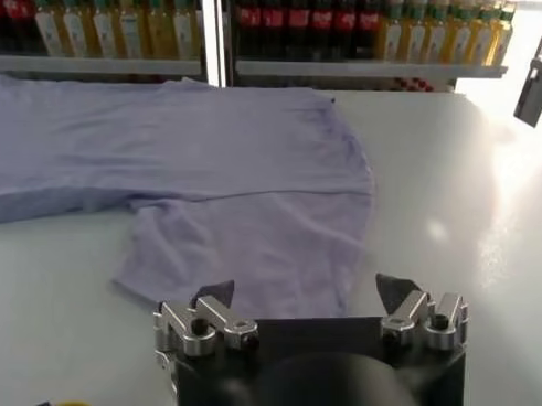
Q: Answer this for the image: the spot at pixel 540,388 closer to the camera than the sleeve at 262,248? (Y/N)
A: Y
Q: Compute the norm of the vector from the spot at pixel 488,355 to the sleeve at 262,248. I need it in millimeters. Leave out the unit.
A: 159
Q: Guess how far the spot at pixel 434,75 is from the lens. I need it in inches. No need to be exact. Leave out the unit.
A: 44
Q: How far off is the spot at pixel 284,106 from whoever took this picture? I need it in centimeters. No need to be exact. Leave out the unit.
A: 55
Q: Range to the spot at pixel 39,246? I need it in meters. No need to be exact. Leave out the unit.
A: 0.27
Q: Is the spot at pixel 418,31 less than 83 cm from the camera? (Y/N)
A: N
